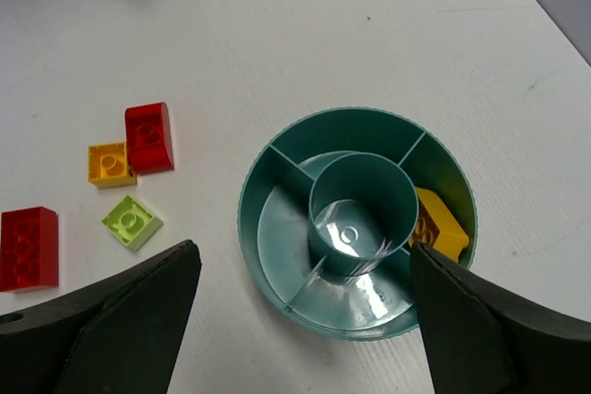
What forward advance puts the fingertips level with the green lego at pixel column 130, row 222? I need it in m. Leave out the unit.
0.110

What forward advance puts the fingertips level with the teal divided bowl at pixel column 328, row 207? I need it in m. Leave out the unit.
0.113

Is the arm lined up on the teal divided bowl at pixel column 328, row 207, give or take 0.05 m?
No.

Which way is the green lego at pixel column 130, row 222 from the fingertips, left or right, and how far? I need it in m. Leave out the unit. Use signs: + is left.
0.150

